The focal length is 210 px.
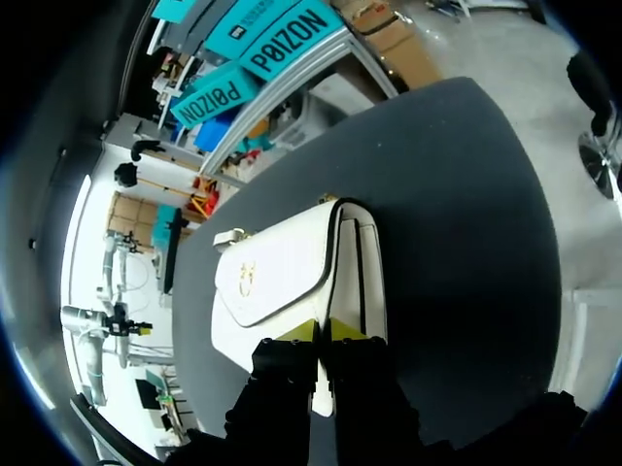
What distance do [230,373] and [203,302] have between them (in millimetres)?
208

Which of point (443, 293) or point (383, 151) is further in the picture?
point (383, 151)

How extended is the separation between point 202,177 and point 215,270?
3608 millimetres

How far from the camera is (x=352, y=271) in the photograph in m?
0.134

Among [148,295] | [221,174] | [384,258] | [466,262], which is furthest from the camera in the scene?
[148,295]

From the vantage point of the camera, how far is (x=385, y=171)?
0.564 ft

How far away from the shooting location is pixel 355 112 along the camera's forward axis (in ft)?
3.266

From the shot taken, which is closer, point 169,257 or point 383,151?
point 383,151

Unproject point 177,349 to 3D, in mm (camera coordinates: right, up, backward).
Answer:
(-628, -472, -641)

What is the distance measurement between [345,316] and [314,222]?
0.216 ft

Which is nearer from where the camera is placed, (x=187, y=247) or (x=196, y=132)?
(x=187, y=247)

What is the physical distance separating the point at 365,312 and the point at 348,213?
70 mm

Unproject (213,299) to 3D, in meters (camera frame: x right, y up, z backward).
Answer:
(-0.227, -0.121, -0.377)

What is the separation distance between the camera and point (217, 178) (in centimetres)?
102.7

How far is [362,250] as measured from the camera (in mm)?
142

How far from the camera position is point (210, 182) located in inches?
126.70

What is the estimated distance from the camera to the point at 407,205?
0.497 ft

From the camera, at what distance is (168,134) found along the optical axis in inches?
99.32

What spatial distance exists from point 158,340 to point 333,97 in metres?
3.296

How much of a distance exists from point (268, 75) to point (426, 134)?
2.190ft

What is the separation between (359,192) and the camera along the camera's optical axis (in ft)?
0.613

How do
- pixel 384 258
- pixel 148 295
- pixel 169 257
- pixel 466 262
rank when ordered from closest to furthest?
pixel 466 262, pixel 384 258, pixel 169 257, pixel 148 295

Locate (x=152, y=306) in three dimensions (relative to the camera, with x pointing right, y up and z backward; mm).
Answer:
(-2365, -904, -2044)
